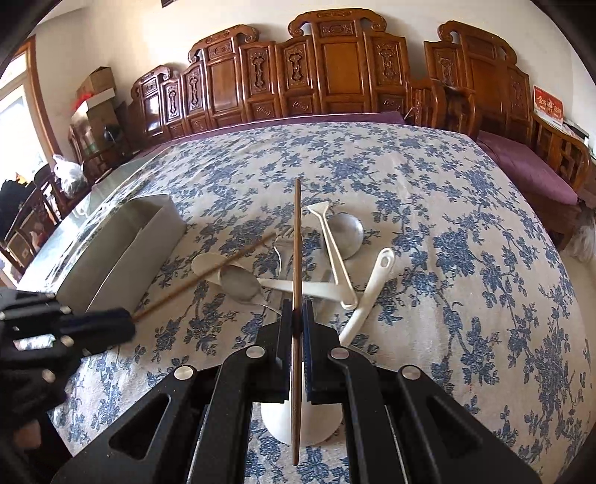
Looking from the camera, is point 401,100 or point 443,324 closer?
point 443,324

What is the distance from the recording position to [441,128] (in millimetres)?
519

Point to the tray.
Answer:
(123, 253)

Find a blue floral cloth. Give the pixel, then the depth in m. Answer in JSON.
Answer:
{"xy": [447, 223], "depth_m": 0.227}

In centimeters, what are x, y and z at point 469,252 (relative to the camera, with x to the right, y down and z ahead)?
(18.3, 0.1, 19.2)

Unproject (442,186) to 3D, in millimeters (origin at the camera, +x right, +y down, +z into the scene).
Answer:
(215, -95, 279)

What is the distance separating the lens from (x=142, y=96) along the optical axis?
1.22 m

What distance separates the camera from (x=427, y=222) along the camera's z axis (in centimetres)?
23.2

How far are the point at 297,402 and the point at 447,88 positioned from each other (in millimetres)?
901

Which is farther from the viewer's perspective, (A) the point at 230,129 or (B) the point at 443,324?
(A) the point at 230,129

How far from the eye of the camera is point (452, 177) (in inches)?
11.54

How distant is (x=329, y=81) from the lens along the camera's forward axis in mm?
952

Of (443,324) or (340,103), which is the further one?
(340,103)

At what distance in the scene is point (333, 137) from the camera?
0.45m

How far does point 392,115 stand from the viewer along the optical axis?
885 millimetres

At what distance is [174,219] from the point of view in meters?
0.27

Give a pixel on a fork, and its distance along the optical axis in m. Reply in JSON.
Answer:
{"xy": [282, 242], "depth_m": 0.244}

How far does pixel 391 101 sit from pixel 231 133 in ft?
2.79

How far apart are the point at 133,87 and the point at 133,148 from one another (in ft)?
1.87

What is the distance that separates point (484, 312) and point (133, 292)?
0.35 meters
